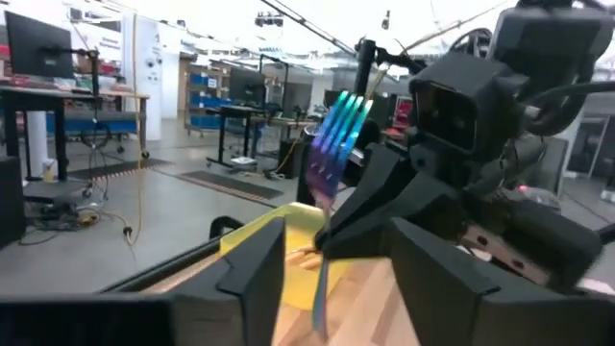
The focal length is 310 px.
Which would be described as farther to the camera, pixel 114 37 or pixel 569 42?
pixel 114 37

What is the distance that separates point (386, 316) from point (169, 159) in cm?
509.0

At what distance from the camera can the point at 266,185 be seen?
14.261ft

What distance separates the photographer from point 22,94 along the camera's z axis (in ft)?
8.04

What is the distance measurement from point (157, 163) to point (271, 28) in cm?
308.7

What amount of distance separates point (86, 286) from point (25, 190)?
4.869 ft

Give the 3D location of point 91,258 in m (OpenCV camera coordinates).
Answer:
(-1.463, 0.549, 2.065)

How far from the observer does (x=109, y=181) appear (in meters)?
3.56

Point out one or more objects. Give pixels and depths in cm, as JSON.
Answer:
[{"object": "iridescent blue-teal fork", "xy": [331, 144], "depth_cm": 14.4}]

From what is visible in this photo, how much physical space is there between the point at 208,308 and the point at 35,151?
3.86 m

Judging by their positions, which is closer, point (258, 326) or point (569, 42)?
point (258, 326)

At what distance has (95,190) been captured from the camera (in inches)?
124.14

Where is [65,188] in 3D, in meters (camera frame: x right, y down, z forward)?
(-2.217, 0.116, 2.795)

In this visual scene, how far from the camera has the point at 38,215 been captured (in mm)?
2435

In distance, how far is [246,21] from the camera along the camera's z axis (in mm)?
5555

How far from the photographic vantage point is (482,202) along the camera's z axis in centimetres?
18.2

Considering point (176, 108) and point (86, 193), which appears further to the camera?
point (176, 108)

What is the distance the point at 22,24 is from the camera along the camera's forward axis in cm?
223.9
